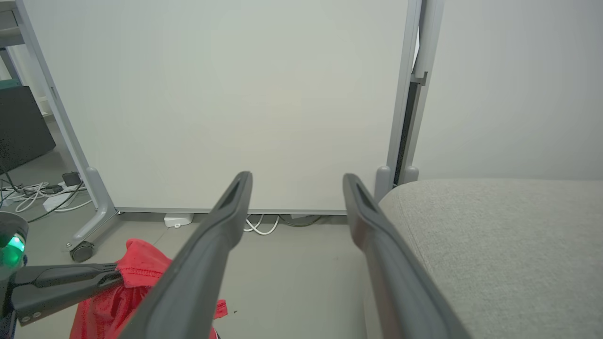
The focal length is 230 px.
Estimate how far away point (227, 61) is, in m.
0.573
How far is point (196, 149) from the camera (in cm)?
69.2
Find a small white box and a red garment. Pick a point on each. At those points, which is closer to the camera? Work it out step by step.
Small white box: at (176, 219), depth ~ 82.9 cm
Red garment: at (139, 262), depth ~ 20.7 cm
Comparison: 20.7 < 82.9
Closer to the camera: red garment
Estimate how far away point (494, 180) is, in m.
0.394
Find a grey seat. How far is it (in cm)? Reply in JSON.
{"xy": [503, 236], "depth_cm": 25.7}
